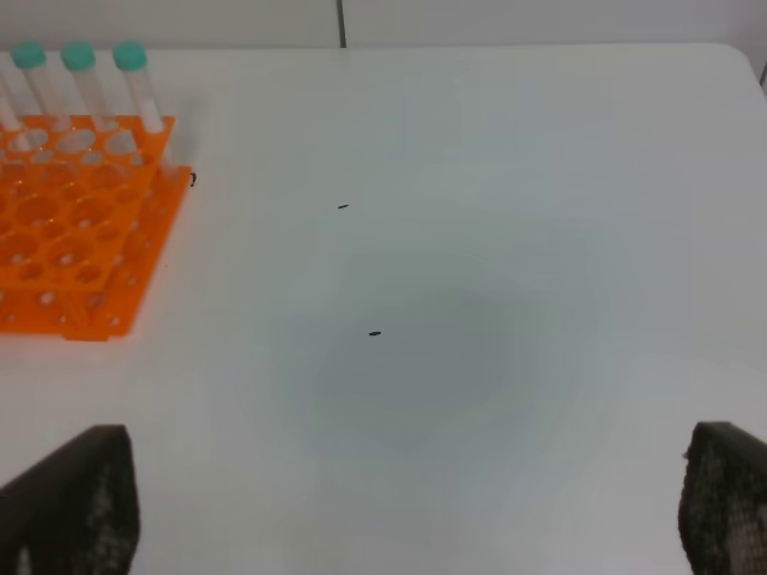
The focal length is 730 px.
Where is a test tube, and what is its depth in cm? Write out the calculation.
Position in the image: (78, 56)
Endpoints: (73, 42), (102, 130)
Size in the image = √((102 − 73)² + (130 − 42)²) = 93 px
Actual size ≈ 6.3 cm
Distance = focal length × actual size / size in the image = 730 × 6.3 / 93 = 49.5 cm
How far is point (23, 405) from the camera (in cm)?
44.6
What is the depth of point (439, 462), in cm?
41.3
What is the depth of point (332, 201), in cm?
56.1
